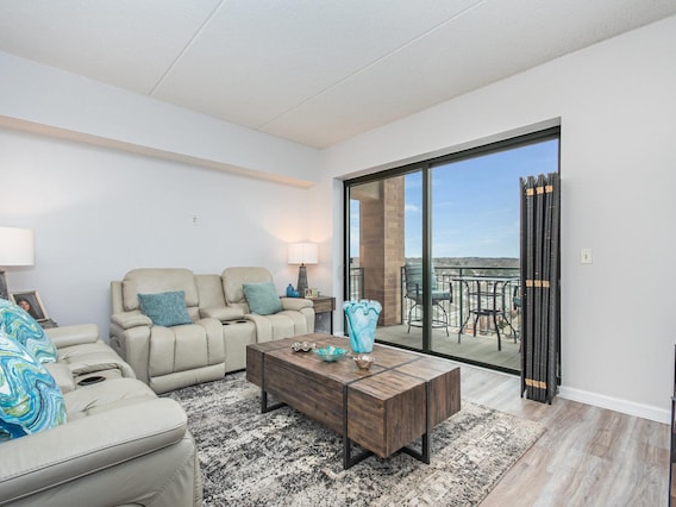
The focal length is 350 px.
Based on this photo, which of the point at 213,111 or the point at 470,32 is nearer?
the point at 470,32

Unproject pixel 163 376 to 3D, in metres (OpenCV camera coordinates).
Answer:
(-1.42, 1.00, 2.79)

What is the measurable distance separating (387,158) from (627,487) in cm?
336

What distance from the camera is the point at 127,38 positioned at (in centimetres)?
248

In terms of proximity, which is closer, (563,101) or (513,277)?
(563,101)

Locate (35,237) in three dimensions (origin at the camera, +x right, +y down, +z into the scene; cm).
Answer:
(-265, -14, 295)

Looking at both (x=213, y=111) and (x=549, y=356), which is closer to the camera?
(x=549, y=356)

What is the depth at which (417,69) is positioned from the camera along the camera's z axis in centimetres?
295

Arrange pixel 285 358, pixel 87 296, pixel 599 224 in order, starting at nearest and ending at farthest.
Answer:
pixel 285 358 → pixel 599 224 → pixel 87 296

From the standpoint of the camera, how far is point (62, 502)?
0.87 m

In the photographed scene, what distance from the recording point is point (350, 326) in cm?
231

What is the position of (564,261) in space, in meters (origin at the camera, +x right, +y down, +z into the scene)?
(1.78, 0.06, 2.81)

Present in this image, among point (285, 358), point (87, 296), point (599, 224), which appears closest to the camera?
point (285, 358)

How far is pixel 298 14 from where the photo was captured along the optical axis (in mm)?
2279

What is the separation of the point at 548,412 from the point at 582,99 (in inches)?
92.1

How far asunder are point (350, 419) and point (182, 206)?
125 inches

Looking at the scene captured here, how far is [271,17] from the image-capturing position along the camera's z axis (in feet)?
7.55

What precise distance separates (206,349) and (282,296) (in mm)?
1679

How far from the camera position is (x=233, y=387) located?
292 cm

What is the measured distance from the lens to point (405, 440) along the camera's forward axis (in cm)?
169

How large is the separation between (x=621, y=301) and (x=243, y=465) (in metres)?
2.73

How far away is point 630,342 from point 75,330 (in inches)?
159

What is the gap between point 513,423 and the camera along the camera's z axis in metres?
2.32
